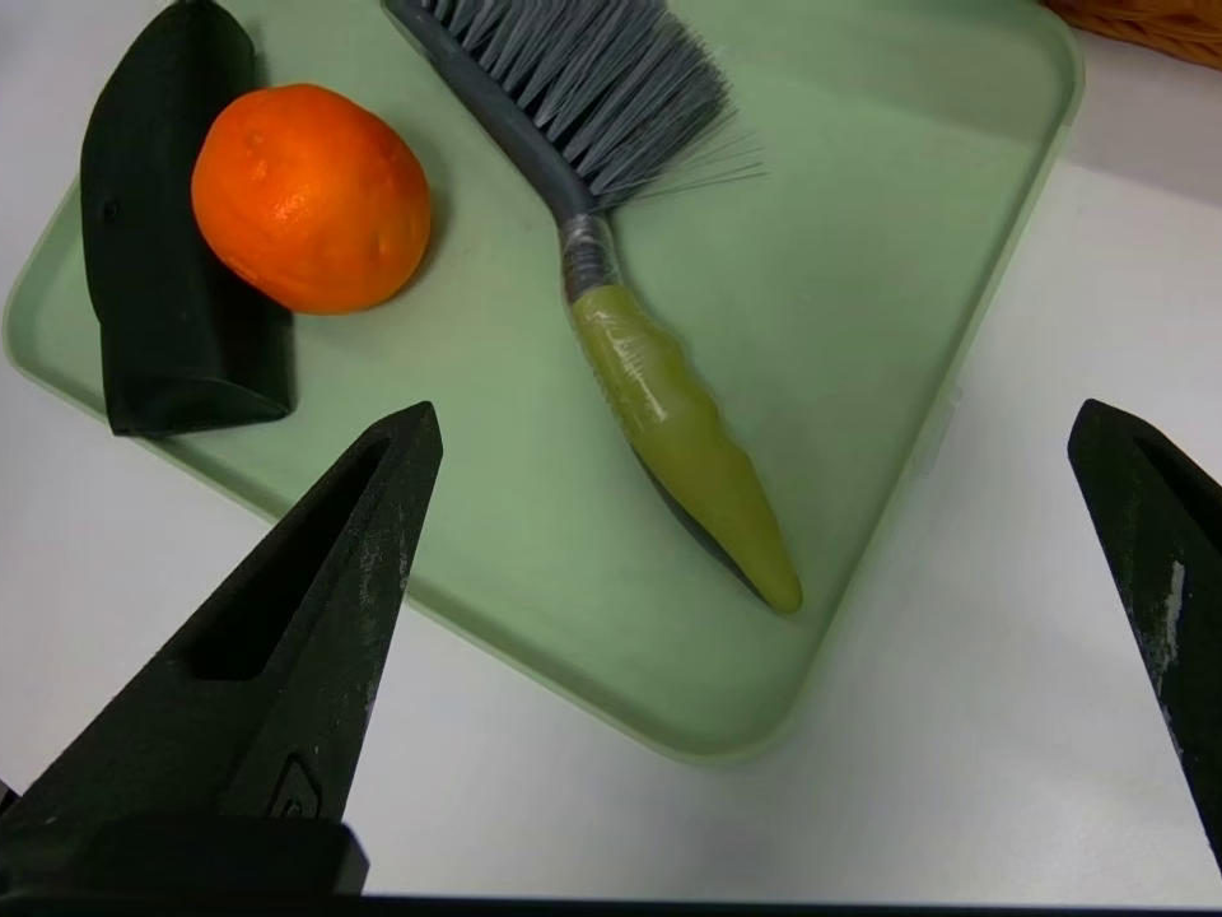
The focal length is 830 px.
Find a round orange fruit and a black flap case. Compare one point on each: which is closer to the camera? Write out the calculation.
Round orange fruit: at (308, 195), depth ≈ 25.6 cm
Black flap case: at (161, 255), depth ≈ 30.1 cm
Comparison: 25.6 < 30.1
Closer: round orange fruit
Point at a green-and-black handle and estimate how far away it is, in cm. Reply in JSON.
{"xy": [672, 405], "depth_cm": 25.1}
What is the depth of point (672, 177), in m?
0.299
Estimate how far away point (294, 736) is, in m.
0.073
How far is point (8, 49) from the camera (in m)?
0.418
